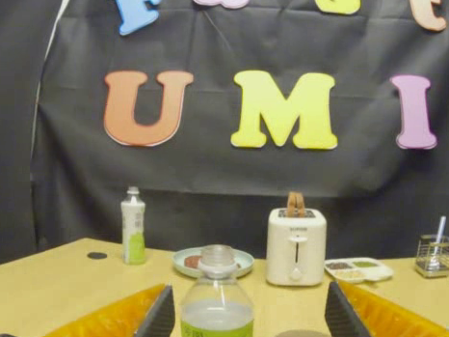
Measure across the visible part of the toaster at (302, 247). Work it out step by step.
Real size ≈ 12.3 cm
Opposite edges: (267, 246), (325, 248)
Size in pixels = sqrt((325 - 267)^2 + (248 - 246)^2) = 58 px
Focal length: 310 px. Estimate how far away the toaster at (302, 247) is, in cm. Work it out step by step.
Depth = focal length * real size / size in pixels = 310 * 12.3 / 58 = 65.7 cm
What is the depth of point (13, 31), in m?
0.747
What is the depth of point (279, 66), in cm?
102.1
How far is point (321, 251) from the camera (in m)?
0.630
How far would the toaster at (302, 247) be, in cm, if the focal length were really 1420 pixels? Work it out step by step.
Depth = focal length * real size / size in pixels = 1420 * 12.3 / 58 = 301.1 cm
